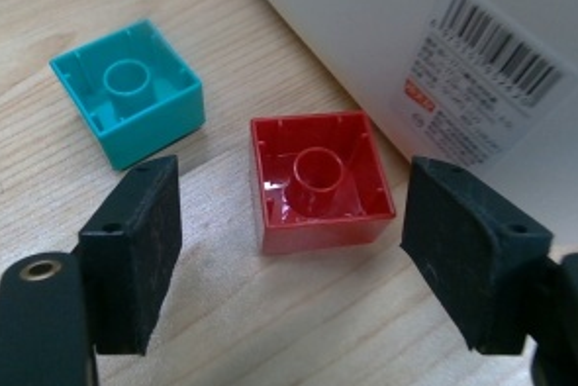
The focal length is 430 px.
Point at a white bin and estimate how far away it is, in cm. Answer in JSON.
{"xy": [465, 18], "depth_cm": 8.0}
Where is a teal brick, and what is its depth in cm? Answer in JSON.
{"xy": [130, 93], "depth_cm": 11.6}
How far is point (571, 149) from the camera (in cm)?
7.7
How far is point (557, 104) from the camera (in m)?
0.07
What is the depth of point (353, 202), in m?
0.12
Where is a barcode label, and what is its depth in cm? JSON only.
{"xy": [484, 67], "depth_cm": 8.1}
